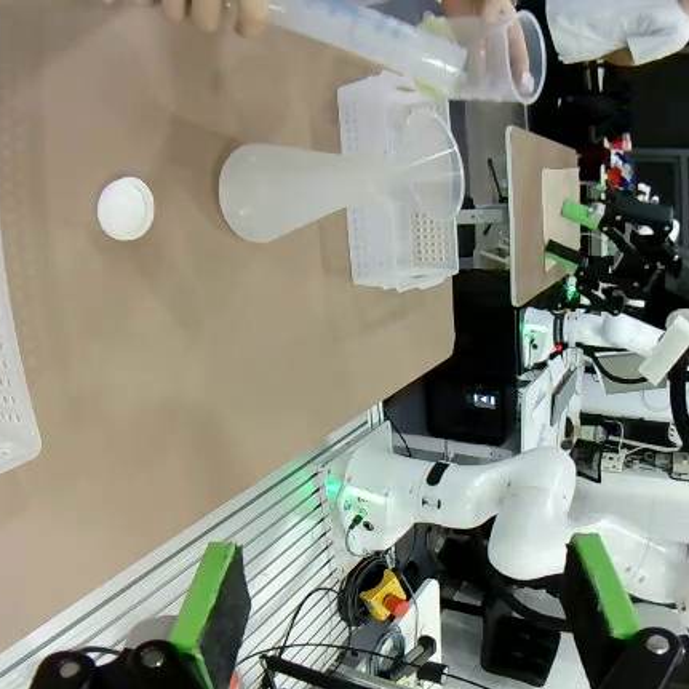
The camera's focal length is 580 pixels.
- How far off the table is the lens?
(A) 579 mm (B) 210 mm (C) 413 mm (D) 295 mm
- C
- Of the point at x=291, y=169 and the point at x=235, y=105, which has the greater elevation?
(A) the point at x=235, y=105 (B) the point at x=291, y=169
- B
